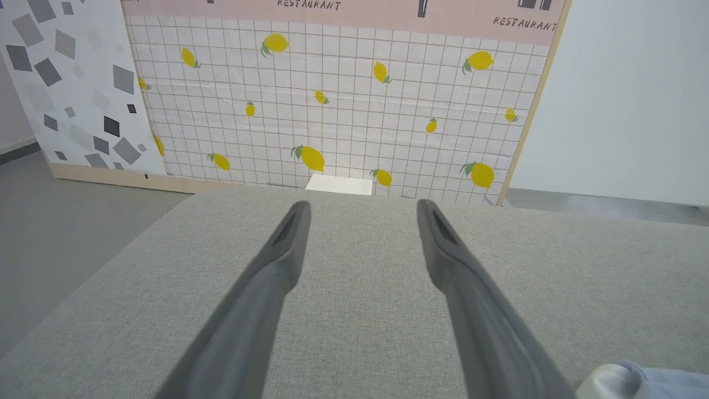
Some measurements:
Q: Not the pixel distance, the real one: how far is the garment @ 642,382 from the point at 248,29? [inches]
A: 39
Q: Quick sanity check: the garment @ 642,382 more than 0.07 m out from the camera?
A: yep
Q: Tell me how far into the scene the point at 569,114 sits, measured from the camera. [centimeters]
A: 98
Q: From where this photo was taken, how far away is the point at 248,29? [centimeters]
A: 78
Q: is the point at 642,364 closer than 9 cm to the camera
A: nope
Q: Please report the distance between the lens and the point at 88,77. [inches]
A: 35
